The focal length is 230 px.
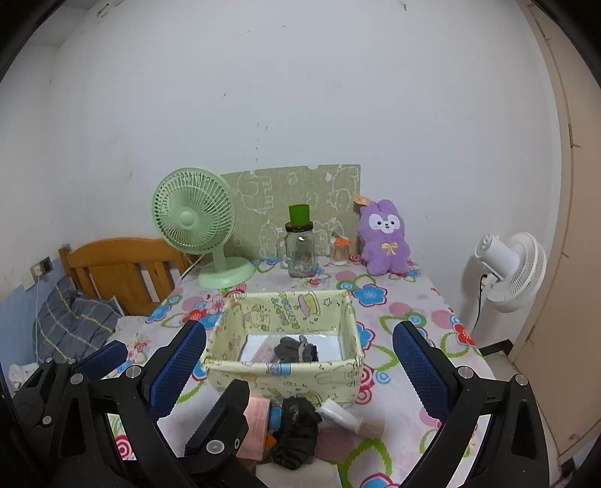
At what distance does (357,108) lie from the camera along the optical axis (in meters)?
0.548

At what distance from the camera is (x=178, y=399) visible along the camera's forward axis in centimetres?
27.4

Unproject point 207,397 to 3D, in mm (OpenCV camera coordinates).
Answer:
(-138, 213, 285)

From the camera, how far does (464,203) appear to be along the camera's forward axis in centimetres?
63.3

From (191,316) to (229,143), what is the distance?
0.493 metres

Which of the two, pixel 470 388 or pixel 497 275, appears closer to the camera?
pixel 470 388

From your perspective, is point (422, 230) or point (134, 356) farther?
point (422, 230)

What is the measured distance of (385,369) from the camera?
0.313 m

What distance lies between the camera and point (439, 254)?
712 millimetres

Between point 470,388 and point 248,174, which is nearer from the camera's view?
point 470,388

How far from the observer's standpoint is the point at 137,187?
2.170 feet

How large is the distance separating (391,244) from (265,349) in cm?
41.0

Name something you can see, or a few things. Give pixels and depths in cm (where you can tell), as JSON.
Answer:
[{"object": "white floor fan", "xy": [511, 270]}, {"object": "yellow cartoon-print fabric basket", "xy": [225, 330], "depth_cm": 31.8}, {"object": "pink packet", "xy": [257, 420], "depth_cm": 22.7}, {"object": "white roll", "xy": [338, 413], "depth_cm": 23.5}, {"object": "green desk fan", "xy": [195, 222], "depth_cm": 47.3}, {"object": "purple plush bunny", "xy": [385, 237], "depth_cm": 57.7}]

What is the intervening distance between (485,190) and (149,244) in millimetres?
1233

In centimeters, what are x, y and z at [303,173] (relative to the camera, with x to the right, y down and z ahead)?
(1.3, -24.2, 64.1)

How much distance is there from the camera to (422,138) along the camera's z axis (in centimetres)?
56.6

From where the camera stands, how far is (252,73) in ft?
1.677

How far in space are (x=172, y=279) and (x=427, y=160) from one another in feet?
3.245
